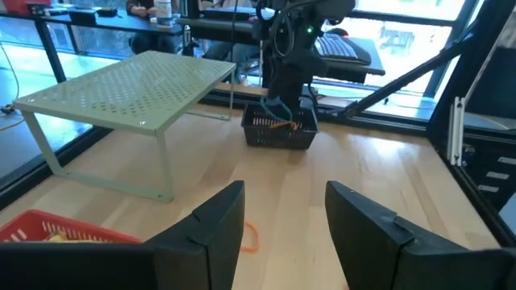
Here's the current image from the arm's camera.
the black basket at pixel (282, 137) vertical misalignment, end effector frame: down 105mm
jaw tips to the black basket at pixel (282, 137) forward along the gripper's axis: 407mm
